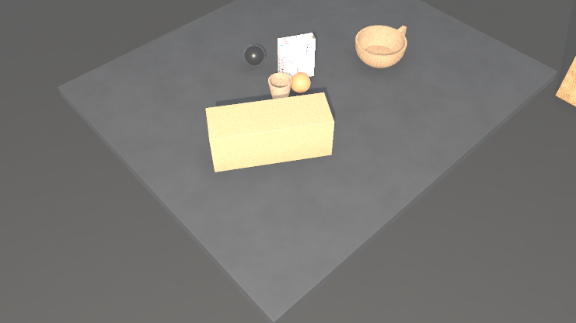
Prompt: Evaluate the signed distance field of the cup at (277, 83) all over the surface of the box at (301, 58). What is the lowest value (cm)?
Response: 3.5

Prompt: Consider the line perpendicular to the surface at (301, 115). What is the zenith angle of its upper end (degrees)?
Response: 0

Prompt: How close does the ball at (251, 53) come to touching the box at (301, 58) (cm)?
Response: 4.3

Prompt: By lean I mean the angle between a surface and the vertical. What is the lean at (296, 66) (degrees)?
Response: 0

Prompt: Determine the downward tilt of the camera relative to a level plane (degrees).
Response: 50

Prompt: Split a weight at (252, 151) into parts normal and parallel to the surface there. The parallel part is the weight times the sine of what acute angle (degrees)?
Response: 90

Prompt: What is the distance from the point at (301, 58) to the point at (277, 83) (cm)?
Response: 7.6

